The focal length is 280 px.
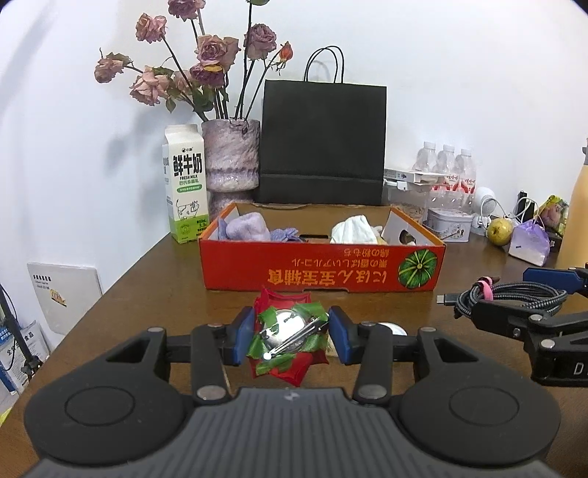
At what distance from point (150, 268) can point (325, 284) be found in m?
0.279

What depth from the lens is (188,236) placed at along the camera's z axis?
517mm

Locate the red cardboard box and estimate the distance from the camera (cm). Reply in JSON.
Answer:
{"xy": [320, 267], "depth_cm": 33.5}

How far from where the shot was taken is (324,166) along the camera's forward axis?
529 mm

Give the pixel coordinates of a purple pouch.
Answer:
(531,242)

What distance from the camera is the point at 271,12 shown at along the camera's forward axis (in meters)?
0.490

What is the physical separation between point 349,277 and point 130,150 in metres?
0.633

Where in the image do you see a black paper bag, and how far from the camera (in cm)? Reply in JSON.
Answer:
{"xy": [321, 143], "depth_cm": 51.5}

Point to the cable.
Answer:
(511, 294)

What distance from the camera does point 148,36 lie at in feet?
1.152

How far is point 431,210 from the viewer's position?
0.588m

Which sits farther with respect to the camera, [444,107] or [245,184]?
[444,107]

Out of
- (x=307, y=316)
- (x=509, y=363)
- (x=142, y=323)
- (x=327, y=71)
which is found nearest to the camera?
(x=307, y=316)

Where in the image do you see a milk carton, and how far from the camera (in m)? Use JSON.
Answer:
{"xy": [185, 191], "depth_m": 0.487}

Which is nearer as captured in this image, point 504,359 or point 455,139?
point 504,359

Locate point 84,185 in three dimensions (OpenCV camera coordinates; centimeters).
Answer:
(-61.1, -17.5, 62.2)

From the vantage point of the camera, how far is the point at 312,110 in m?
0.495

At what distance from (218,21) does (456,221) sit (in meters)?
0.751

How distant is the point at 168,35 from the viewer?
49.6 cm

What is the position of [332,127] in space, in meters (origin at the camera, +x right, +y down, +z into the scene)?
(0.077, -0.233, 0.503)

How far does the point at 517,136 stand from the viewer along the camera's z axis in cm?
59.2

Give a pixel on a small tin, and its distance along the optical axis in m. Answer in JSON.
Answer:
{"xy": [450, 225], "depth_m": 0.547}

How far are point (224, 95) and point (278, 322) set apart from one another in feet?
1.483
